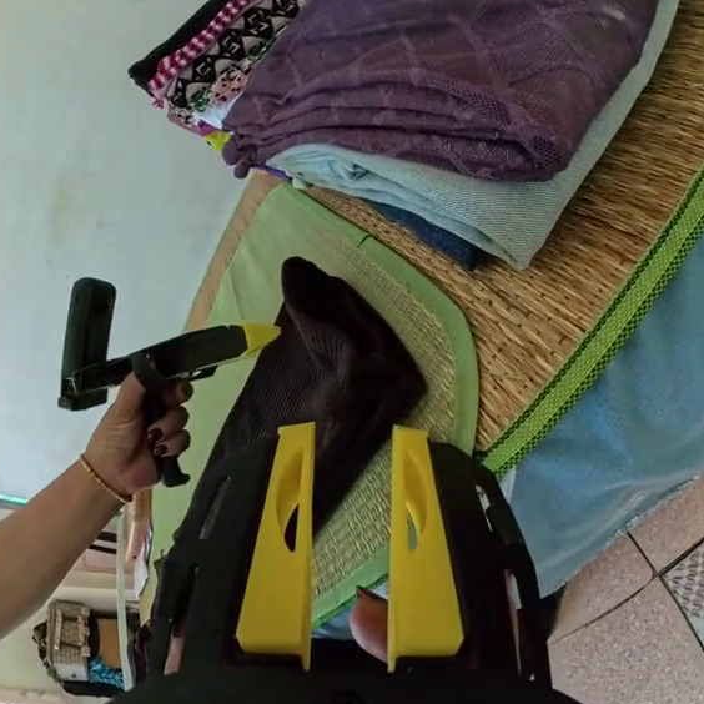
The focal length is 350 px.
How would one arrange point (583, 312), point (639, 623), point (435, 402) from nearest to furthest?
point (583, 312), point (435, 402), point (639, 623)

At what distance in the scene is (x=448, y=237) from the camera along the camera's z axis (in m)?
0.27

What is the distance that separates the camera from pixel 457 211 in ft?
0.72

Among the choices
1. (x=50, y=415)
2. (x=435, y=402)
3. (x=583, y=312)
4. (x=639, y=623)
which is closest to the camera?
(x=583, y=312)

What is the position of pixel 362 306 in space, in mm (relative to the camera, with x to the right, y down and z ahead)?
(11, -49, 380)

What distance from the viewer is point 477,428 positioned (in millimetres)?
231

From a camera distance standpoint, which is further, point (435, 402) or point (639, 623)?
point (639, 623)

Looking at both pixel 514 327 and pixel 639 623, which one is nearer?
pixel 514 327

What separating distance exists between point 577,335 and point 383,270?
0.23 m

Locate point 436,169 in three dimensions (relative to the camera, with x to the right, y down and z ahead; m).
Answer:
(0.056, -0.128, 0.226)

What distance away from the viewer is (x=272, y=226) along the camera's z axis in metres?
0.78

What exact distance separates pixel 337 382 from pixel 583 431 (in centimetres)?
19.0

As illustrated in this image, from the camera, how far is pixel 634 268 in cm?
16.8

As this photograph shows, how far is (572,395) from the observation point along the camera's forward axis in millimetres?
183

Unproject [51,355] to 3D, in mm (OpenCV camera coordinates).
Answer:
(-1247, -69, 1159)

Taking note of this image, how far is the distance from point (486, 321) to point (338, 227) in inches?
12.72

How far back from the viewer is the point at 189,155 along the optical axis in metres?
1.05

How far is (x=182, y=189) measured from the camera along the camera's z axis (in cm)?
111.7

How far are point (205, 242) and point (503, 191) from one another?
4.257ft

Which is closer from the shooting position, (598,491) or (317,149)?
(598,491)

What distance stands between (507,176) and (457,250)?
90mm

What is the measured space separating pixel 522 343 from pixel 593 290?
60 mm

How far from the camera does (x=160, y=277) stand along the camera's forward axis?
126.9cm
